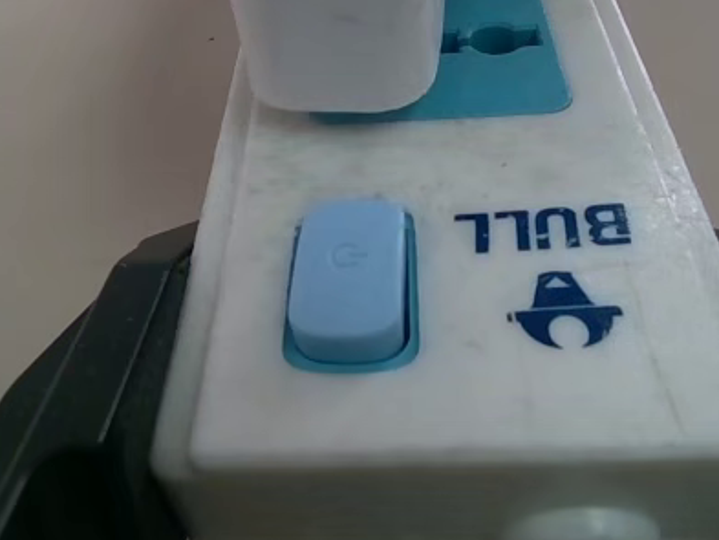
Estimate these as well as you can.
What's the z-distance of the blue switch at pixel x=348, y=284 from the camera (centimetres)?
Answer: 6.6 centimetres
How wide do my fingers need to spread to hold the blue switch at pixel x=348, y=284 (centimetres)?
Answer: 1.1 centimetres
